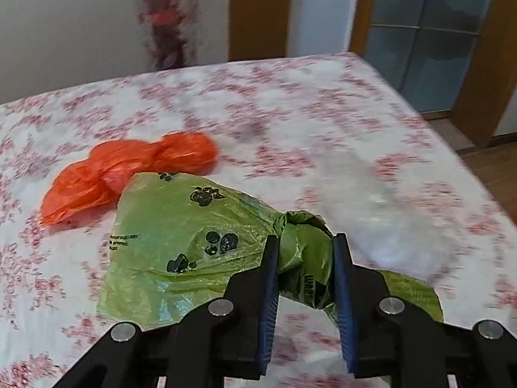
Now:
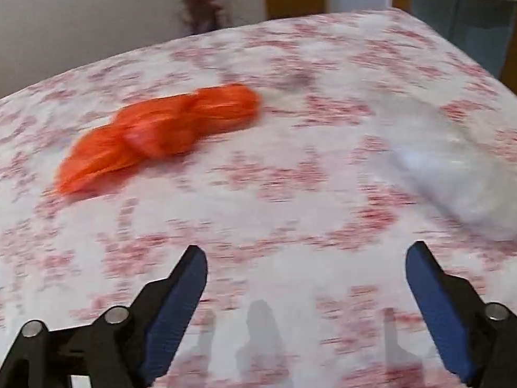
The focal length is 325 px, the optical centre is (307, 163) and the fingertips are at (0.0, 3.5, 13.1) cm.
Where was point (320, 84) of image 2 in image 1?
[271, 135]
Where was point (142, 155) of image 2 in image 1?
[117, 194]
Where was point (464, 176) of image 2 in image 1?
[381, 231]
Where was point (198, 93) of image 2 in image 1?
[166, 141]
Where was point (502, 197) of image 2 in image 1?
[413, 249]
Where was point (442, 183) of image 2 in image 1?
[363, 236]
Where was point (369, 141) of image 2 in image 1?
[308, 193]
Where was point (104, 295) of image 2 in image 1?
[91, 315]
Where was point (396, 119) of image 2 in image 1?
[333, 174]
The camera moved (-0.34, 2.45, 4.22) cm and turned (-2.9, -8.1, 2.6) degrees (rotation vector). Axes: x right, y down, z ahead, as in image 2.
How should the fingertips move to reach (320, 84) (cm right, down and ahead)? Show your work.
In image 1: (271, 135)
Lens distortion: small
With the camera's turn undone = (271, 135) rotated by (2.9, 8.1, -2.6) degrees = (315, 119)
Disparity in y = 119 - 84 = 35 px
Pixels from centre = 119 - 163 = -44 px
Depth = (focal length * move down - pixels from centre * move ahead) / disparity = (325 * 2.45 - (-44) * 4.22) / 35 = (796.25 - (-185.68)) / 35 = 981.93 / 35 = 28.1 cm
Right of the camera ~ 1.1 cm
Down from the camera ~ -7.0 cm
Offset = (right, down, depth) - fingertips = (1.1, -7.0, 28.1) - (0.0, 3.5, 13.1) = (1.1, -10.5, 15.0) cm
Would closing now pinch that exact spot? no
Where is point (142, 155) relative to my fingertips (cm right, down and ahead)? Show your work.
In image 1: (117, 194)
Lens distortion: too large to triangulate
Depth by eye ~ 19.9 cm
Right of the camera ~ -11.1 cm
Down from the camera ~ -0.6 cm
Offset = (right, down, depth) - fingertips = (-11.1, -0.6, 19.9) - (0.0, 3.5, 13.1) = (-11.1, -4.1, 6.8) cm
Would closing now pinch that exact spot? no
